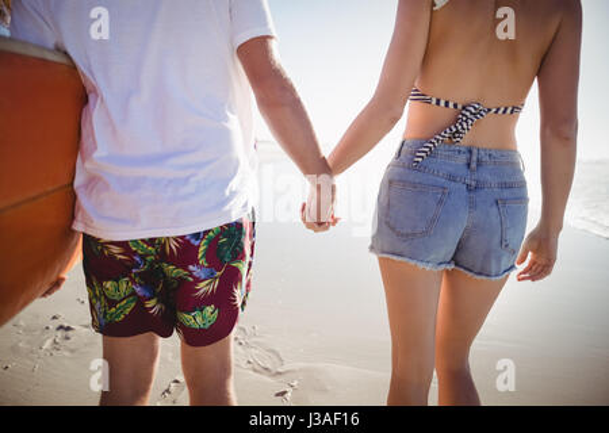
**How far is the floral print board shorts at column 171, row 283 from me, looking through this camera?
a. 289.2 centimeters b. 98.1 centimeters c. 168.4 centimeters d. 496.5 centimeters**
b. 98.1 centimeters

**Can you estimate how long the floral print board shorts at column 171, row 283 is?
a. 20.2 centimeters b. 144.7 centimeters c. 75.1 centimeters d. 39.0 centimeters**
d. 39.0 centimeters

